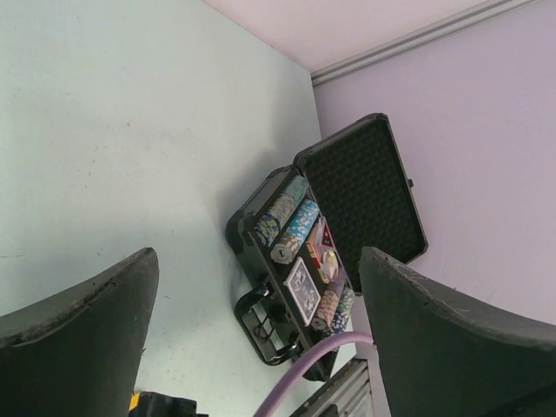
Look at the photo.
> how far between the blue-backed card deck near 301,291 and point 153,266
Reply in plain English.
The vector from the blue-backed card deck near 301,291 to point 153,266 has a length of 48.7 cm.
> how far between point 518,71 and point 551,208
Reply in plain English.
The vector from point 518,71 to point 551,208 has a length of 28.4 cm.
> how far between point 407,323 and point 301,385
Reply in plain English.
The vector from point 407,323 to point 301,385 has a length of 63.2 cm.
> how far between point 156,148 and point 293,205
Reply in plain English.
The vector from point 156,148 to point 293,205 has a length of 24.4 cm.
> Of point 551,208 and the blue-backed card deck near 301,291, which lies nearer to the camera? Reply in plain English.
Checking point 551,208 against the blue-backed card deck near 301,291, the one with less depth is the blue-backed card deck near 301,291.
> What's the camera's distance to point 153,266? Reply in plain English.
From where the picture was taken, point 153,266 is about 14.1 cm away.
